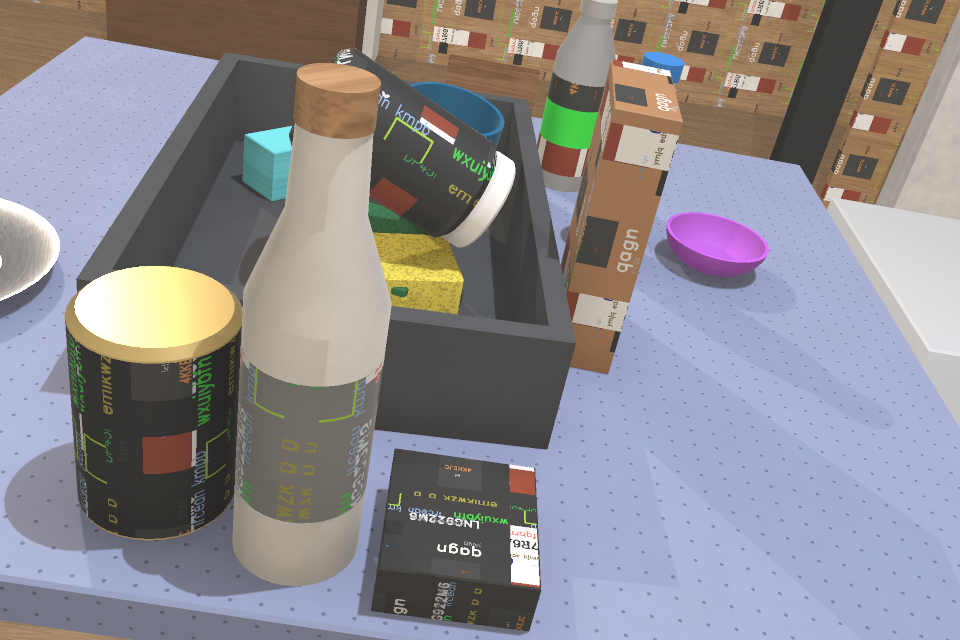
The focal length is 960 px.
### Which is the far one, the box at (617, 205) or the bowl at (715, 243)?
the bowl

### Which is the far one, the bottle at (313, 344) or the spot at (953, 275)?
the spot at (953, 275)

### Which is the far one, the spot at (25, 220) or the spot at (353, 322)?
the spot at (25, 220)

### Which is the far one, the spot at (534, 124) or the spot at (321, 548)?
the spot at (534, 124)

